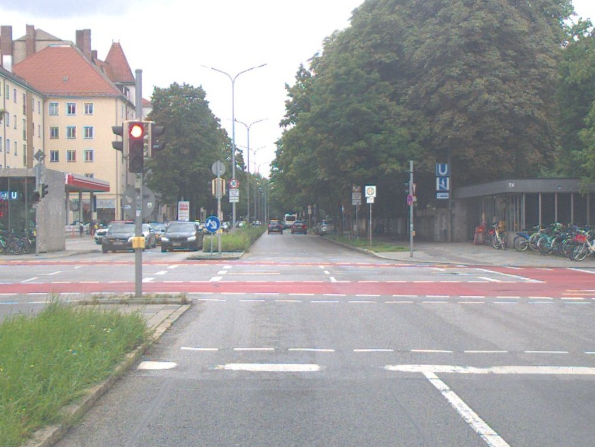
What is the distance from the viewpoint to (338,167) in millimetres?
57389

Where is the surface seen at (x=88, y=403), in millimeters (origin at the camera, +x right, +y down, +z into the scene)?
(-1608, 1317, 7216)

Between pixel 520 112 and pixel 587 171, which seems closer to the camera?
pixel 587 171

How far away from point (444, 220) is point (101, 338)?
4924cm

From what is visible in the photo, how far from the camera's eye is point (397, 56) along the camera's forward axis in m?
59.3

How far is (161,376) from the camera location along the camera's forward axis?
9069 millimetres

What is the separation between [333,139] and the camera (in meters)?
54.3

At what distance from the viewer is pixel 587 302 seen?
1772cm

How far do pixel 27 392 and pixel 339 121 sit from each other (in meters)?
47.9

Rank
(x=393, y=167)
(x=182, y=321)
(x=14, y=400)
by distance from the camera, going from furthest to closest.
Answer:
(x=393, y=167) > (x=182, y=321) > (x=14, y=400)

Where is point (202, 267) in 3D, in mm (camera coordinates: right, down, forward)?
(-3010, 1334, 29822)

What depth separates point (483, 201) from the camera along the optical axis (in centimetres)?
5054

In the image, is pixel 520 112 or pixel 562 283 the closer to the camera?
pixel 562 283

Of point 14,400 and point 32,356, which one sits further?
point 32,356

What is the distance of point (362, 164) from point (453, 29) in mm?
9497

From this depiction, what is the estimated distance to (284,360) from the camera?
33.8 ft

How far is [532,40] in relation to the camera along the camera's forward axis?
5633 centimetres

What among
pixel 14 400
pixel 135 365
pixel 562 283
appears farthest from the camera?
pixel 562 283

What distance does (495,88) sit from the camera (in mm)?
53357

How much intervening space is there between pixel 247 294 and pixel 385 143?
4188 cm

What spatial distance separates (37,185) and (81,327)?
114 feet

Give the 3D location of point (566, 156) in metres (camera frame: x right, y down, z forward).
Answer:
(13.89, -3.31, 48.72)

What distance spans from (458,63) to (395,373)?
150 ft
